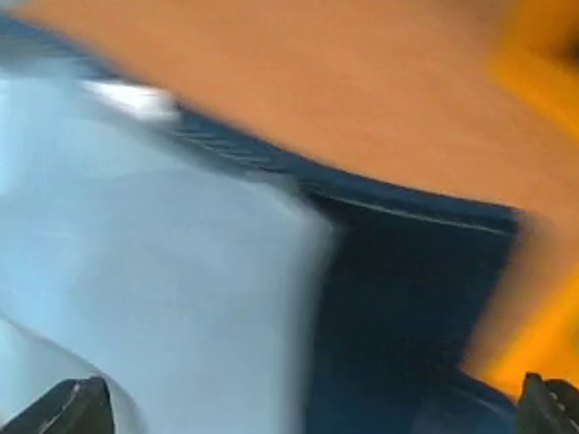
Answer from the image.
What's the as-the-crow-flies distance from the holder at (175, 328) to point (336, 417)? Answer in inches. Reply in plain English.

Roughly 1.3 inches in a straight line.

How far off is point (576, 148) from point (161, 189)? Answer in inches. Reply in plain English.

About 16.0 inches.

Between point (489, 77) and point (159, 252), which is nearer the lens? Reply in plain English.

Point (159, 252).

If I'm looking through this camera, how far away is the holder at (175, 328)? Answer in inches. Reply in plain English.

Maybe 5.3 inches.

